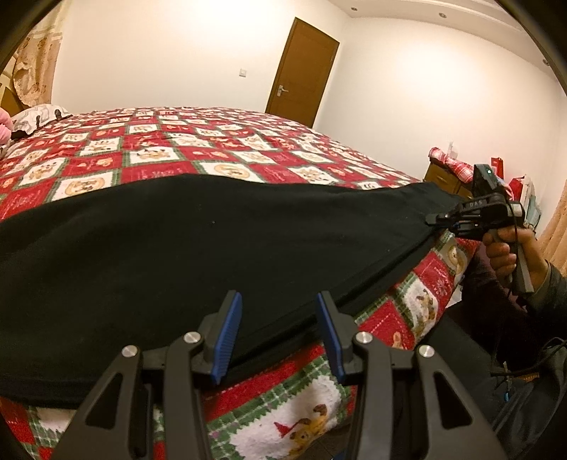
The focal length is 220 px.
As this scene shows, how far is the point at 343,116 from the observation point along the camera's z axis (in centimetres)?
254.0

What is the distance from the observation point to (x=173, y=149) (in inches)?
12.34

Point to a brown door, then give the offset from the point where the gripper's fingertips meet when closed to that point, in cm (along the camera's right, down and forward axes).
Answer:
(301, 71), offset (33.9, -234.0, 212.4)

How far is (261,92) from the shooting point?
2.237 metres

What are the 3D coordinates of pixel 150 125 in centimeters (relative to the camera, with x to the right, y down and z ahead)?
(-33.4, -30.6, 44.2)

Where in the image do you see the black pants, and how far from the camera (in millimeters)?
[213, 255], 135 millimeters

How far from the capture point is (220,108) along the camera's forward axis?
1392 mm

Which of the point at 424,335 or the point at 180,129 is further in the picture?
the point at 180,129

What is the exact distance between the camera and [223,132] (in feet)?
1.923

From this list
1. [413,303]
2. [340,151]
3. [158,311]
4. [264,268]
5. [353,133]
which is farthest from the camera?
[353,133]

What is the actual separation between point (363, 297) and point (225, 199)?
5.41 inches

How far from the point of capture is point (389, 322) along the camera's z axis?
16.1 cm

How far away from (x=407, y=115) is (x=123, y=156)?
2.611m

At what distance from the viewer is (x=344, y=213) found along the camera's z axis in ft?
0.742

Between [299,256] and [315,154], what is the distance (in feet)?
1.478

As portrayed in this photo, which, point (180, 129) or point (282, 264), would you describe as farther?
point (180, 129)

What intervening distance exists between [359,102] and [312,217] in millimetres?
2939

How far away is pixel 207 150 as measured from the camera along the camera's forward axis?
352mm

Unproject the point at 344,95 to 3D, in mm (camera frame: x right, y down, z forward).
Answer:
(951, -2051, 2439)
